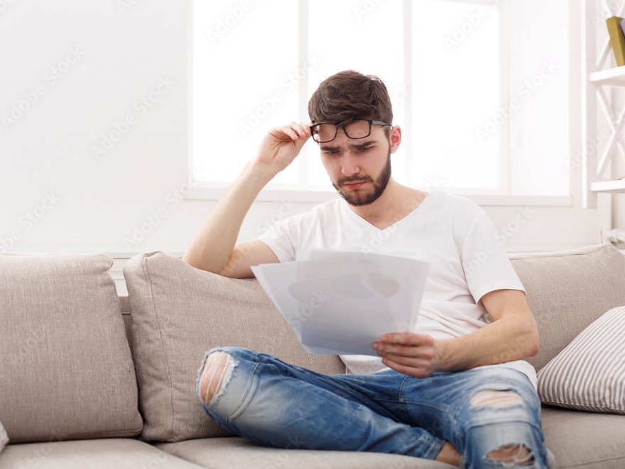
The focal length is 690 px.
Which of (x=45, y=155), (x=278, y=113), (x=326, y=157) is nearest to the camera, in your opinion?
(x=326, y=157)

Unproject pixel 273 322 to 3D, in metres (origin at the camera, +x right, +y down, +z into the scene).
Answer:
(-0.09, 0.21, 1.68)

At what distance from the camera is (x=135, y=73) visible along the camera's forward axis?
2516 mm

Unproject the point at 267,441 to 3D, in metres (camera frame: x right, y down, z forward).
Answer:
(-0.09, 0.41, 1.35)

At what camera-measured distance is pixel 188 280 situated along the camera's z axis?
1624 millimetres

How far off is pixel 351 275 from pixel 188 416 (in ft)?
1.89

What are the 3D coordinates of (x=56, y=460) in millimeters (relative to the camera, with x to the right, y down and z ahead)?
(-474, 417, 1277)

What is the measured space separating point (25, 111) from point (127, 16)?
1.64ft

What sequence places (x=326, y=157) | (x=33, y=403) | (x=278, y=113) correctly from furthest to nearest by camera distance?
(x=278, y=113) → (x=326, y=157) → (x=33, y=403)

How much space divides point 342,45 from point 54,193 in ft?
4.77

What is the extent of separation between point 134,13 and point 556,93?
1.96 metres

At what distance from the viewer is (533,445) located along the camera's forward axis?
3.80 feet

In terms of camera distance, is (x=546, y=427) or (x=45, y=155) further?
(x=45, y=155)

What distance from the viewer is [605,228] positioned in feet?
10.5

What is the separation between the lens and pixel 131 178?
99.1 inches

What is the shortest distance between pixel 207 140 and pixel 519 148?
1.57 m

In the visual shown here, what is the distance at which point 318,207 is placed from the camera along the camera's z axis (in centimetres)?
180

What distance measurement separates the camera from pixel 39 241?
7.82ft

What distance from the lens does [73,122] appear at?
243 centimetres

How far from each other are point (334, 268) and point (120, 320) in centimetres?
66

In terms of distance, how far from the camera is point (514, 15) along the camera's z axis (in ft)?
11.3

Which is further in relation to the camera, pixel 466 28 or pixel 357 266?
pixel 466 28
